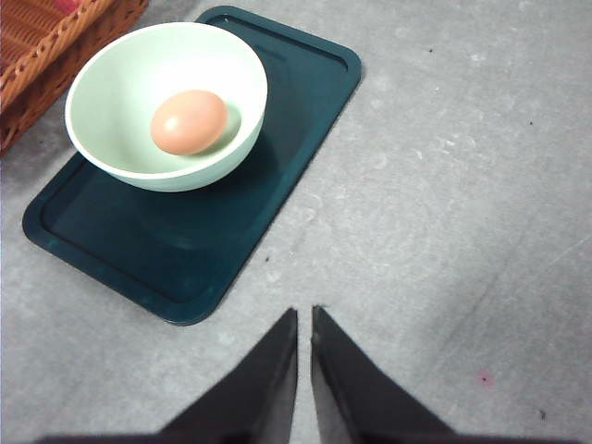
the black tray at [268, 147] to the surface at [483, 103] dist (mm) = 181
bowl position in the image = [120, 102]
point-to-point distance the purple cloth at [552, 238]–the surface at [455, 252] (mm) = Not found.
egg position in the image = [189, 121]
